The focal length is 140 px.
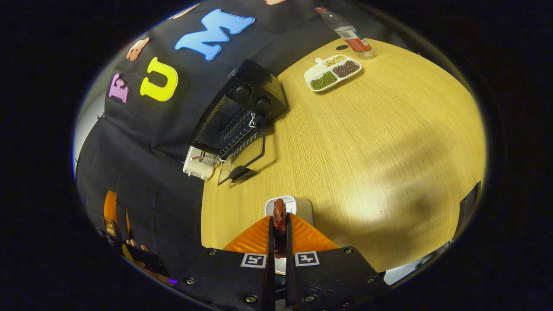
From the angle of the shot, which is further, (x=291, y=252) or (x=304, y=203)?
(x=304, y=203)

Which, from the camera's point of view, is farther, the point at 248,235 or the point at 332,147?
the point at 332,147

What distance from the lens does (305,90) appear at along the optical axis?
33.9cm

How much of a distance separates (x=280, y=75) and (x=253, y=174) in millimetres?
503

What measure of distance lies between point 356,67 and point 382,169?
0.888ft

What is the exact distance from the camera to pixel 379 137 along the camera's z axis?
0.529ft

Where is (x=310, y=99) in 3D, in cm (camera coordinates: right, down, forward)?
(8.1, -16.9, 31.3)

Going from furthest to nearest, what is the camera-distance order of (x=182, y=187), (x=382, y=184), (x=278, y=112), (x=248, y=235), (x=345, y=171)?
(x=182, y=187)
(x=278, y=112)
(x=345, y=171)
(x=382, y=184)
(x=248, y=235)

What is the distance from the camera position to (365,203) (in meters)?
0.146

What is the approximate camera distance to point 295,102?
0.354m

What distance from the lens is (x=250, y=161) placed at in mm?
340

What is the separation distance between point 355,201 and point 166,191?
148.9 centimetres

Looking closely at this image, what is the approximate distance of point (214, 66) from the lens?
0.480 m

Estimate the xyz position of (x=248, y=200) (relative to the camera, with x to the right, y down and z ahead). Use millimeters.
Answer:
(-79, 126, 350)

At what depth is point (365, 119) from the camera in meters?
0.188

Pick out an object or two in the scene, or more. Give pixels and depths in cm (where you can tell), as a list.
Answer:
- wooden table [367, 142]: 17.5 cm
- oven [242, 112]
- food [279, 216]
- small white plate [302, 206]: 18.9 cm
- bottle [348, 32]

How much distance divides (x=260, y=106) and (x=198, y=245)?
51.56 inches

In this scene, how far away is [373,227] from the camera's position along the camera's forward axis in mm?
122
